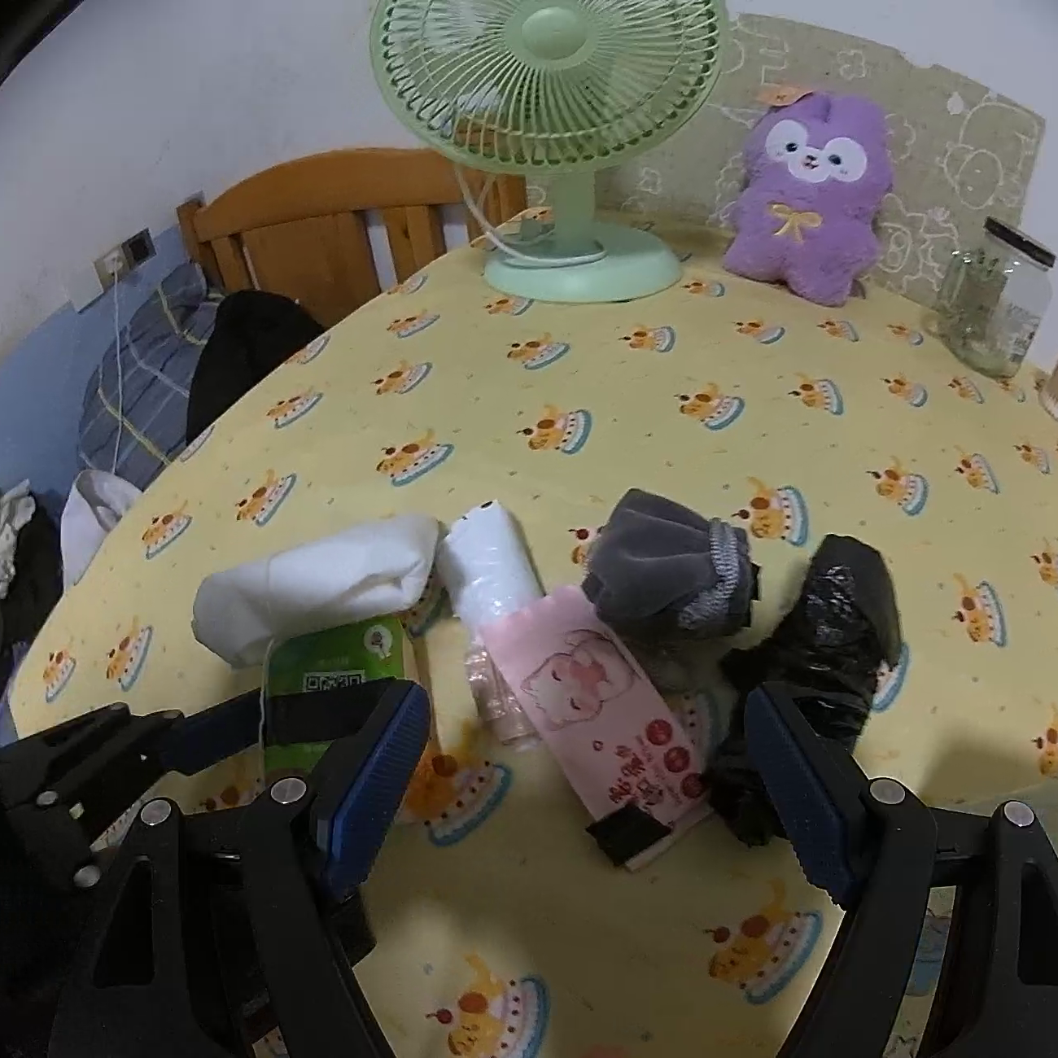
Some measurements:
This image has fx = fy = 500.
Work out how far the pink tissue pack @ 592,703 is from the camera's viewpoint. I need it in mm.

About 153 millimetres

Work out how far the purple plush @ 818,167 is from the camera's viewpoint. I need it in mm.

About 287 millimetres

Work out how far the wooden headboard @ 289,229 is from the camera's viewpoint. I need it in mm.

About 641 millimetres

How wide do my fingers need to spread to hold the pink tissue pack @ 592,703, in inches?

About 1.5 inches

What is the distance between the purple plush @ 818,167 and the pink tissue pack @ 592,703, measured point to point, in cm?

About 43.6 centimetres

